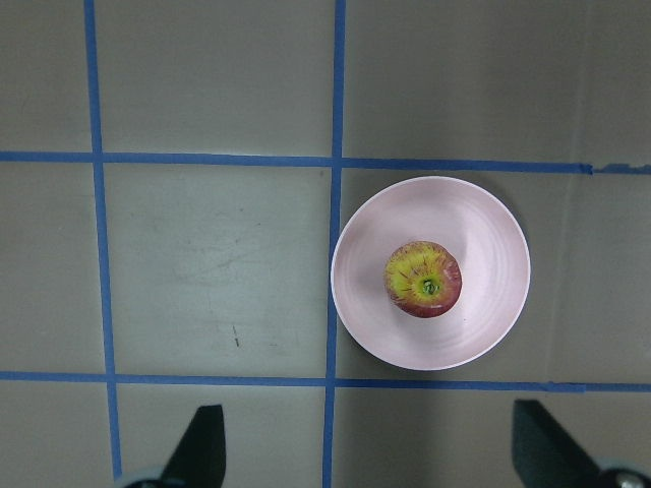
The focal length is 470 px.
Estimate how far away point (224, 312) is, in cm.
50.5
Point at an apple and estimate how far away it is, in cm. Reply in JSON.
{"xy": [422, 279], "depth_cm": 42.5}
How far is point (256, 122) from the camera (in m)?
0.470
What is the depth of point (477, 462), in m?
0.539
